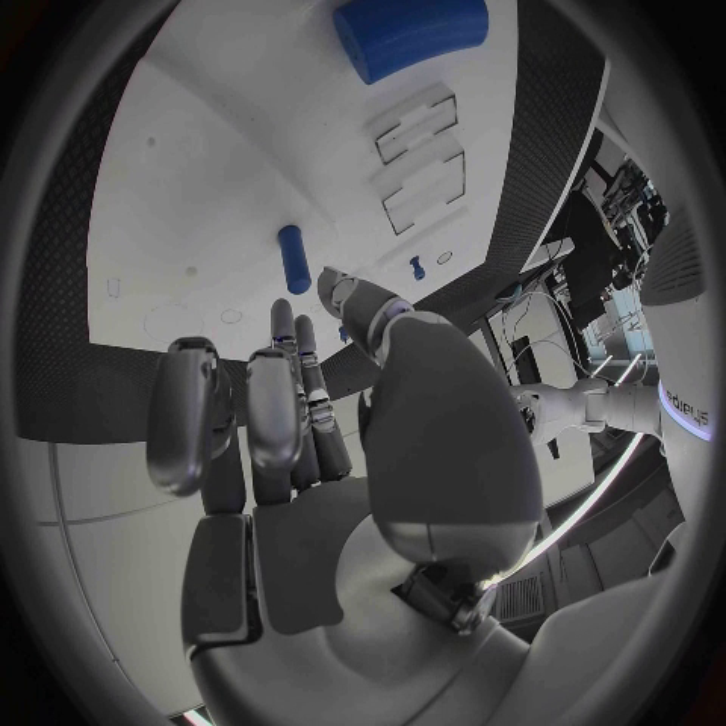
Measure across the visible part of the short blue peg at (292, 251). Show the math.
True size ≈ 4.5 cm
Endpoints: (287, 225), (301, 294)
Apparent size = √((301 - 287)² + (294 - 225)²) = 70 px
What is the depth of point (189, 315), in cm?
16.0
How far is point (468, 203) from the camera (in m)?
0.163
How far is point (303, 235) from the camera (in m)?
0.143
